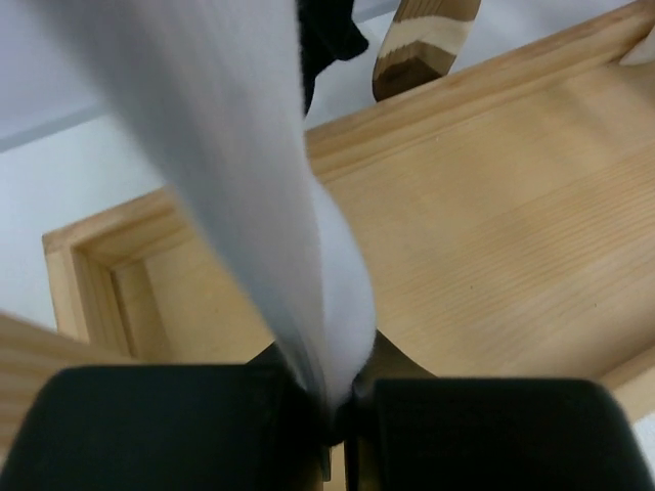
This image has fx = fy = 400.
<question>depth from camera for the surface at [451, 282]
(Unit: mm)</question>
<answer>It's roughly 273 mm from the lens.</answer>
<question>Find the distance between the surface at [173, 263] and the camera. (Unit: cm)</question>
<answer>28.2 cm from the camera.</answer>
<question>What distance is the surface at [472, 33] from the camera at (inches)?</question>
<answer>Its depth is about 15.2 in.</answer>
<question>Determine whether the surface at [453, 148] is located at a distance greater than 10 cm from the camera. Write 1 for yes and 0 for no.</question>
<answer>1</answer>
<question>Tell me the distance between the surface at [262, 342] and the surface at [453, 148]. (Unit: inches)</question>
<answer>Straight line: 8.2 in.</answer>
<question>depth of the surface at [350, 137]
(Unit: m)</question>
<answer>0.278 m.</answer>
